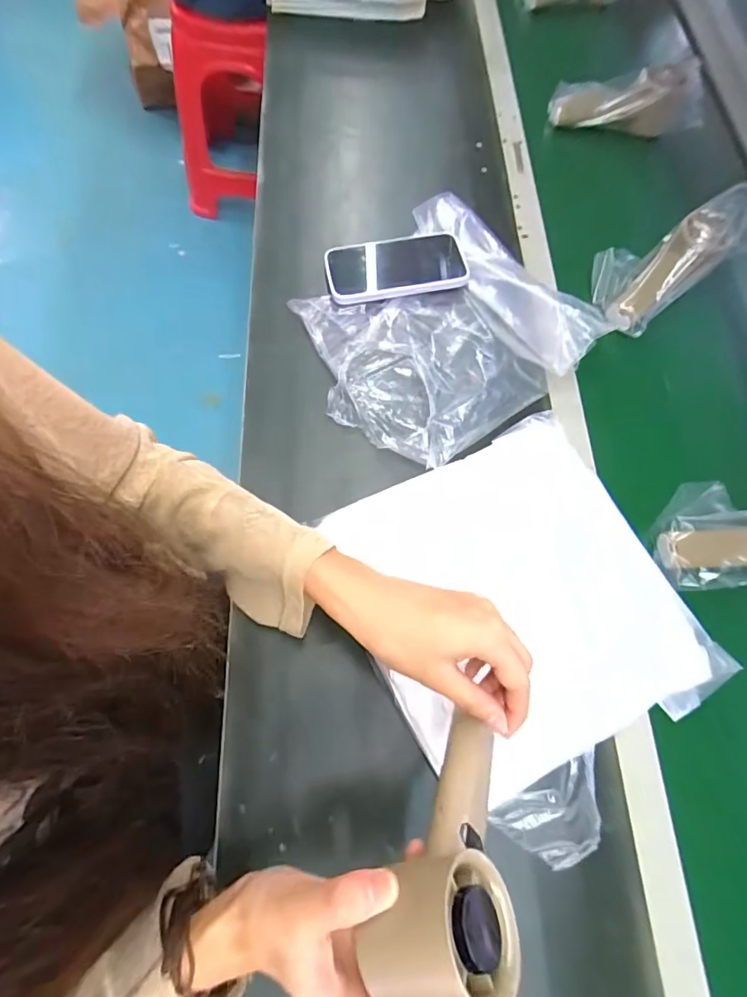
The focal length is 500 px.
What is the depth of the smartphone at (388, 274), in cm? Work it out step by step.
Opposite edges: (326, 279), (463, 258)
True size parallel to the image plane: about 15.1 cm
Size in pixels = sqrt((463 - 326)^2 + (279 - 258)^2) = 139 px
Distance = focal length * true size / size in pixels = 500 * 15.1 / 139 = 54.3 cm
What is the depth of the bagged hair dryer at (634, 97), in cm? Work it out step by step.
Opposite edges: (548, 122), (702, 91)
True size parallel to the image plane: about 19.6 cm
Size in pixels = sqrt((702 - 548)^2 + (122 - 91)^2) = 157 px
Distance = focal length * true size / size in pixels = 500 * 19.6 / 157 = 62.4 cm
